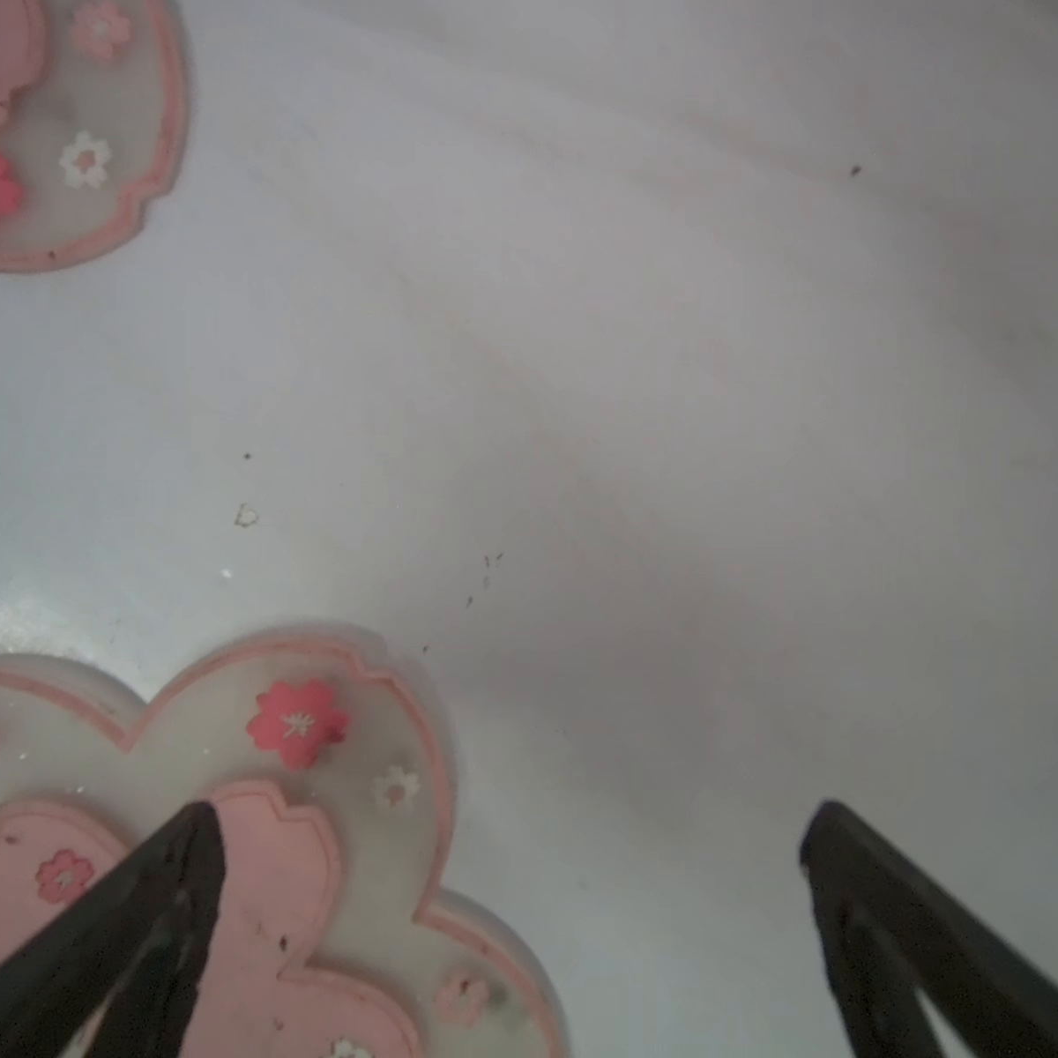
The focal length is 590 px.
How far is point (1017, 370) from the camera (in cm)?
11.7
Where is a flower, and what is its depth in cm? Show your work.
Location: (297, 725)
Opposite edges: (263, 749), (332, 691)
Size in the image = √((332 - 263)² + (749 - 691)²) = 90 px
Physical size ≈ 1.8 cm
Depth = focal length × physical size / size in the image = 590 × 1.8 / 90 = 11.8 cm
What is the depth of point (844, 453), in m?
0.117
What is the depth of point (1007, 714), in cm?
12.0
